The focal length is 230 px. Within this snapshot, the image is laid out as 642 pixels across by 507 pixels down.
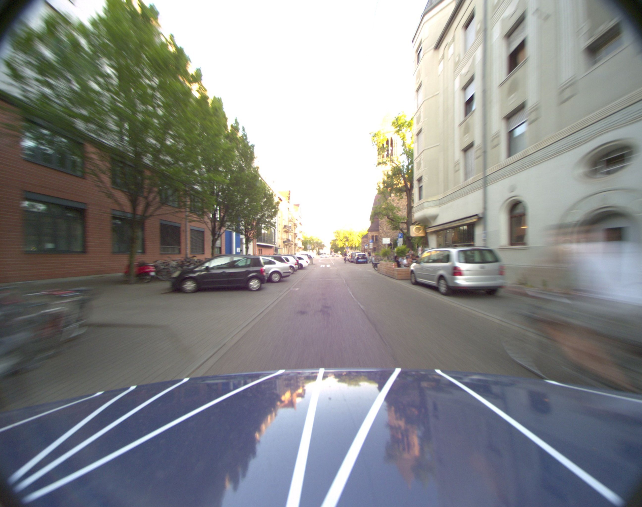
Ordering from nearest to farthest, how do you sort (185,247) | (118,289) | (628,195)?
(628,195)
(118,289)
(185,247)

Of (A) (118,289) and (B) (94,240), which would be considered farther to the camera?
(B) (94,240)

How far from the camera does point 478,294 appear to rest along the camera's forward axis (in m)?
6.78

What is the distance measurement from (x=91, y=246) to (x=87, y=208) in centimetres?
193

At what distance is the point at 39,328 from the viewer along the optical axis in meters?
3.22

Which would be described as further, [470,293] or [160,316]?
[470,293]

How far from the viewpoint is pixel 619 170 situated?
6.27m

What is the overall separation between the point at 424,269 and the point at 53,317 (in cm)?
990

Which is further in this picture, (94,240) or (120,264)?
(120,264)

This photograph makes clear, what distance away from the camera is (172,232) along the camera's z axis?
17716 mm

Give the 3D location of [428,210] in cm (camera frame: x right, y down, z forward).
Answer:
(766, -326, 1620)

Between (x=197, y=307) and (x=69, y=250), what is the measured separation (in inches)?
355

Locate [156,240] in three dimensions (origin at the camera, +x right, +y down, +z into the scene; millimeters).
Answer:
(-11737, -1106, 15983)

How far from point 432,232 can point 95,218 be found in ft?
68.0

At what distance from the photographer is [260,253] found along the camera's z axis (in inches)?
1605

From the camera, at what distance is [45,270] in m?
9.71

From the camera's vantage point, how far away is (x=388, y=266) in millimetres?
13945

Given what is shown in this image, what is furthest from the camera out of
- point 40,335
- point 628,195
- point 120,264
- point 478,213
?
point 120,264

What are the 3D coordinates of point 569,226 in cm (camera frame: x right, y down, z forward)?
(797, -96, 727)

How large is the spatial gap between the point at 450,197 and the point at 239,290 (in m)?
13.6

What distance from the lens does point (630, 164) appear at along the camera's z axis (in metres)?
6.01

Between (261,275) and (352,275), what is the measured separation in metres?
8.68

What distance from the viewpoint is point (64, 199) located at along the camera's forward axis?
409 inches
